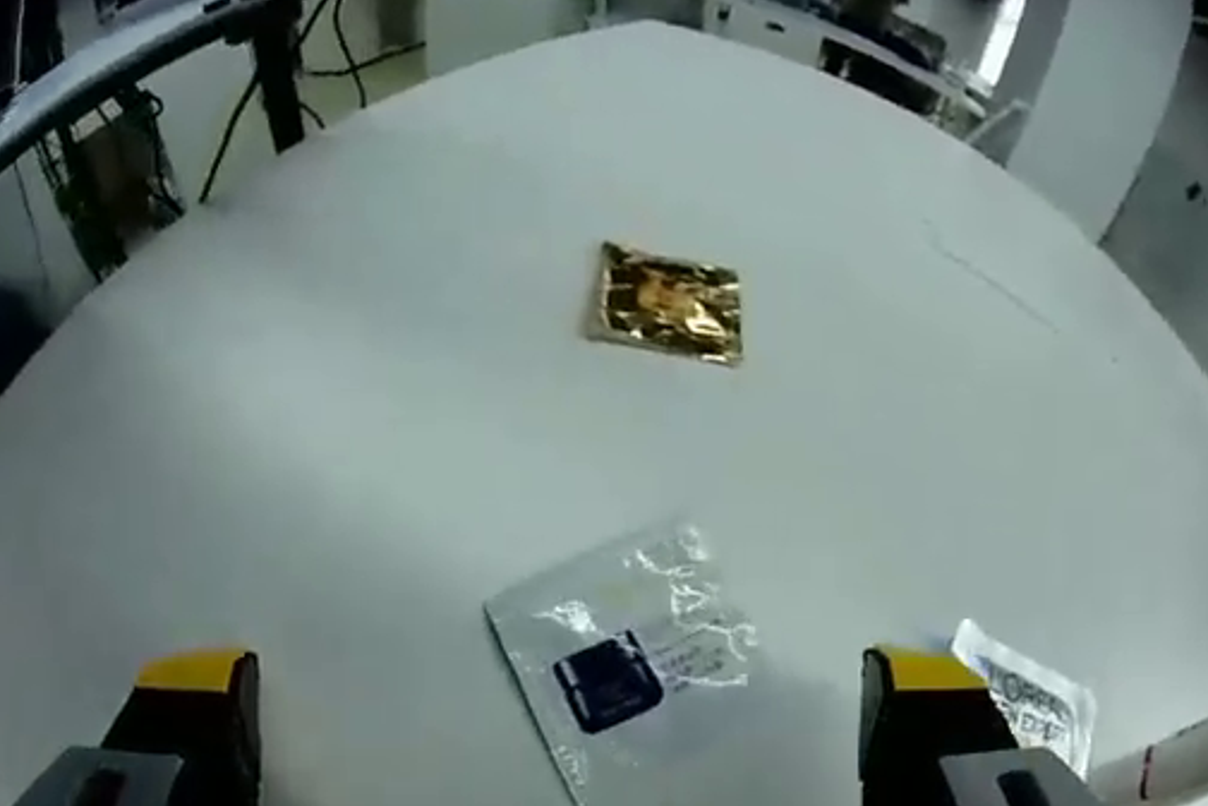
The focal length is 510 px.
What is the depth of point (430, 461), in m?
0.15
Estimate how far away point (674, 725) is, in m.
0.11
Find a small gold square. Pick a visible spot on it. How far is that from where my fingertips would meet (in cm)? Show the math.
Where the fingertips would meet: pixel (552, 621), depth ~ 12.4 cm
Small gold square: pixel (655, 301), depth ~ 20.3 cm
Forward = object depth - fingertip depth = 20.3 - 12.4 = 7.9 cm
Right of the fingertips ~ 4.1 cm
Down from the fingertips ~ -10.2 cm
Distance = sqrt(forward**2 + right**2 + down**2) = sqrt(7.9**2 + 4.1**2 + (-10.2)**2) = 13.5 cm
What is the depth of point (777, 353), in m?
0.19
